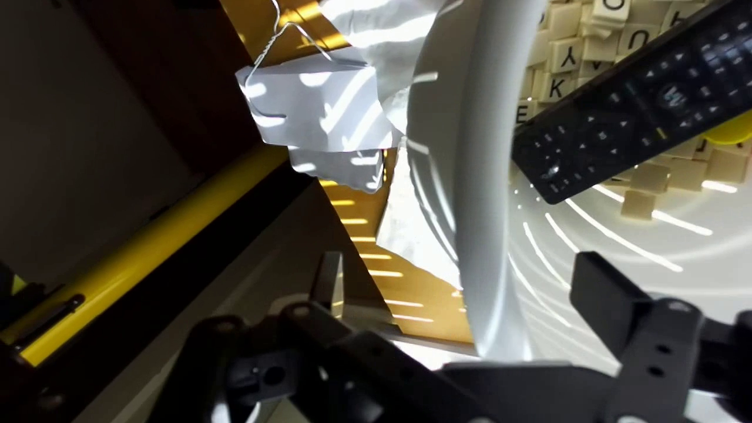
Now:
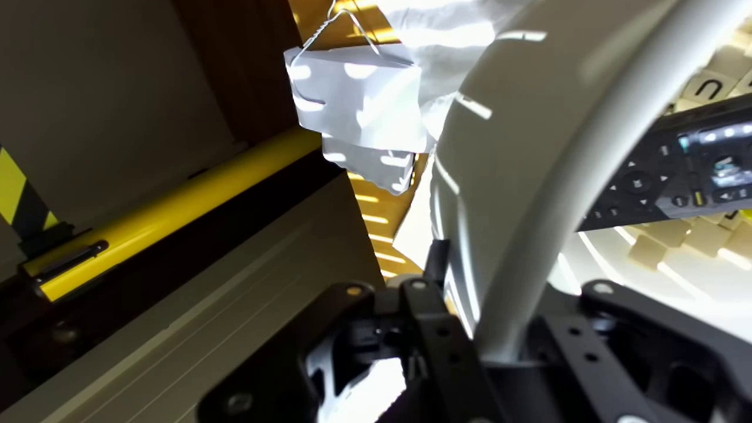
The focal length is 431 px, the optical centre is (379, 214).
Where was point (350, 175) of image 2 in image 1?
[322, 182]
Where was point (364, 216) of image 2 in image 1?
[343, 220]
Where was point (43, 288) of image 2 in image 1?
[24, 354]
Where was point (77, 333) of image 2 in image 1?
[63, 398]
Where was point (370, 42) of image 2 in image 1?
[321, 50]
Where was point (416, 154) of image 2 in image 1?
[384, 150]
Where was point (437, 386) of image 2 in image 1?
on the gripper
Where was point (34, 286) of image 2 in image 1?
[14, 354]
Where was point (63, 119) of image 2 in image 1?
[7, 180]
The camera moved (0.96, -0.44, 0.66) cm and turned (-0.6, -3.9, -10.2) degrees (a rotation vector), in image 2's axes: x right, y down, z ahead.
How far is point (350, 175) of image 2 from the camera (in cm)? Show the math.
In image 1: (322, 182)
Lens distortion: small
Without the rotation = (322, 182) rotated by (0.6, 3.9, 10.2) degrees = (358, 171)
Disparity in x = 358 - 350 = 8 px, too small to triangulate
Depth by eye ≈ 49.3 cm
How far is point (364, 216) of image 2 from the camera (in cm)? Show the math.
In image 1: (343, 220)
Lens distortion: small
Without the rotation = (343, 220) rotated by (0.6, 3.9, 10.2) degrees = (372, 212)
Disparity in x = 372 - 364 = 8 px, too small to triangulate
Depth by eye ≈ 51.5 cm
